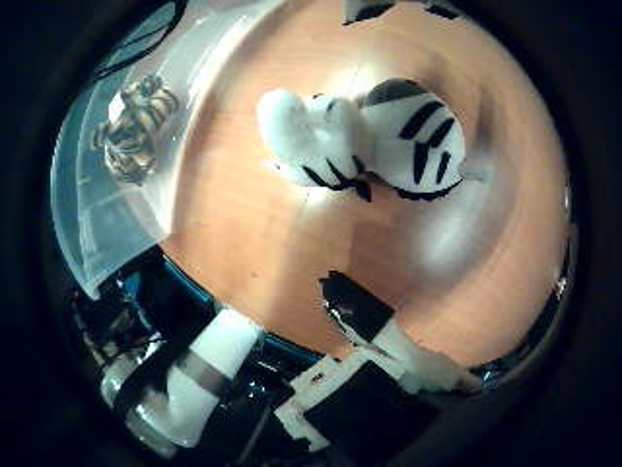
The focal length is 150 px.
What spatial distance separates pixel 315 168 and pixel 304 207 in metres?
0.053

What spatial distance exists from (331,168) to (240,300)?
0.214m

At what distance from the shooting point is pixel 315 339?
0.178 meters

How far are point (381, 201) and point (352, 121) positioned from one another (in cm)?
6.8

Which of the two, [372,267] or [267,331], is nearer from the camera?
[372,267]

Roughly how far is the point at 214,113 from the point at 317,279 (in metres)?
0.200

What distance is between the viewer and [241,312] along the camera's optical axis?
7.96 inches

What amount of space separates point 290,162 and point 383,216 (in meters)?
0.079

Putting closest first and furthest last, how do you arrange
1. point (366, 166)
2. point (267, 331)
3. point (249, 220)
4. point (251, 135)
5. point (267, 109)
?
point (267, 109) → point (366, 166) → point (251, 135) → point (249, 220) → point (267, 331)

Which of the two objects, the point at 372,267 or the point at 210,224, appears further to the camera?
the point at 210,224

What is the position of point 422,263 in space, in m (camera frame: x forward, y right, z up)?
(0.107, 0.100, -0.030)

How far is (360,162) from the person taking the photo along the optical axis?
0.202 ft

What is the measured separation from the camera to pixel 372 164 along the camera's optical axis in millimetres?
64

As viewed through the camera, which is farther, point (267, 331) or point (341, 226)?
point (267, 331)

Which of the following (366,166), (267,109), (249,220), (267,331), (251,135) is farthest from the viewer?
(267,331)

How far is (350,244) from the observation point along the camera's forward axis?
118 millimetres

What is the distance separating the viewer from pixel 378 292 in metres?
0.127

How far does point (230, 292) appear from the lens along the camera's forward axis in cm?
19.0

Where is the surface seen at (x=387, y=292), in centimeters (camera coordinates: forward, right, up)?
(12.5, 7.7, -6.1)

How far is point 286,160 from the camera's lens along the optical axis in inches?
2.52

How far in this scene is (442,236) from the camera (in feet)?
0.310

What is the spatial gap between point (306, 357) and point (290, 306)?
236mm

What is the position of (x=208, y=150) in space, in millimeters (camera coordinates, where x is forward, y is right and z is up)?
(122, -104, 82)
